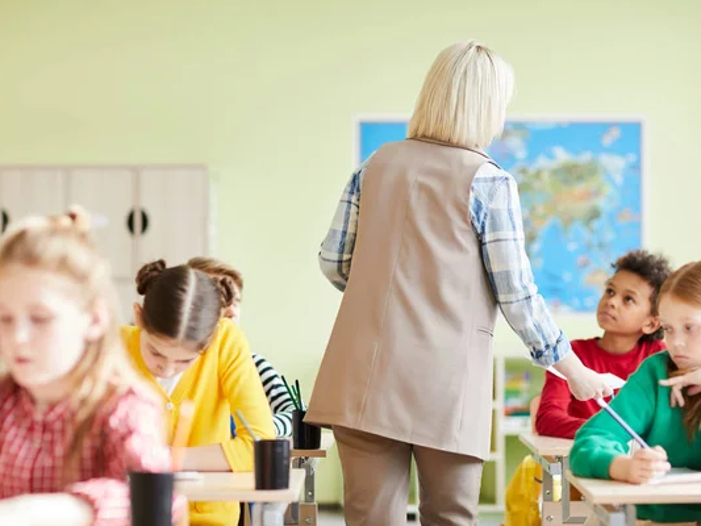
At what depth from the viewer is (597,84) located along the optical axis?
586 centimetres

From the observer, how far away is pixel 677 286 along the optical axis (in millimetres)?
2415

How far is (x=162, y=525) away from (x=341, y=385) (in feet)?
2.82

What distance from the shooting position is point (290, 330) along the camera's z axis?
583cm

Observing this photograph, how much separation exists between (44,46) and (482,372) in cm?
426

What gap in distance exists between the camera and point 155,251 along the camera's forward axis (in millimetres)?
5408

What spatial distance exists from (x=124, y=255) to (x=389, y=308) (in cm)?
330

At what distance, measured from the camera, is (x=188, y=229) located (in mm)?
5407

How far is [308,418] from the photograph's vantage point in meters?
2.42

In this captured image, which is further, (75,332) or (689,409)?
(689,409)

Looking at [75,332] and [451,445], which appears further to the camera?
[451,445]

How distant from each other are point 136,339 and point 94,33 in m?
3.64

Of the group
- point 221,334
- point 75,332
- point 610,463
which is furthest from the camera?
point 221,334

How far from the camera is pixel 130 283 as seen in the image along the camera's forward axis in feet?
17.8

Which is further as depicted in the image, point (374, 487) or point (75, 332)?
point (374, 487)

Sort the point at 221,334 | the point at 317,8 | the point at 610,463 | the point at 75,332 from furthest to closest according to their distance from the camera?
the point at 317,8 → the point at 221,334 → the point at 610,463 → the point at 75,332

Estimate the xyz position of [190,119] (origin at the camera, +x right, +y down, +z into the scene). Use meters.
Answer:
(-0.88, -0.79, 5.84)

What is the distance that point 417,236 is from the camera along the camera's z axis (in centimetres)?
235

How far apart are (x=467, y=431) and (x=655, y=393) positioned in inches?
17.6

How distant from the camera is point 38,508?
4.45 ft

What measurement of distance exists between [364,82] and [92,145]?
153cm

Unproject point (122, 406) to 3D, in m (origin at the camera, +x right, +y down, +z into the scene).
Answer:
(-0.31, 0.20, 1.46)

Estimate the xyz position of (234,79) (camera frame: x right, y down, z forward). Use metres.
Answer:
(-0.63, -1.00, 5.82)
